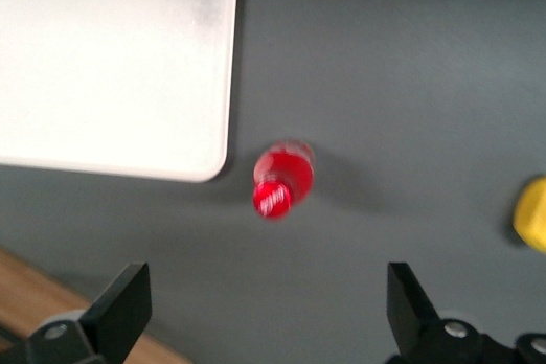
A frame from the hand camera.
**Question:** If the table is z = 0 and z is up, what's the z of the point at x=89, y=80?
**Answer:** About 0 inches.

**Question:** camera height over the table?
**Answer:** About 18 inches.

